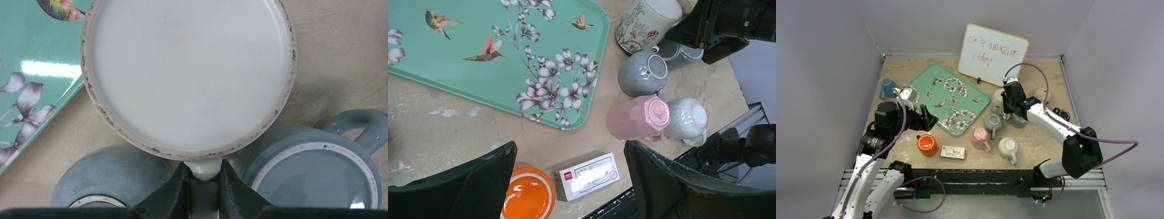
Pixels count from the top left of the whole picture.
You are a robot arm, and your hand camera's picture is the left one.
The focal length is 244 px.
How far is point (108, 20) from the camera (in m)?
0.11
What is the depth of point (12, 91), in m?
0.22
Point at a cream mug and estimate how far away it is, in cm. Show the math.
Pixel: (188, 72)
Endpoints: (86, 87), (292, 87)
Size in the image = 292 - 86 = 206 px
Physical size ≈ 9.1 cm
Depth = focal length * physical size / size in the image = 244 * 9.1 / 206 = 10.8 cm
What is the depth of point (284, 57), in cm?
10.9
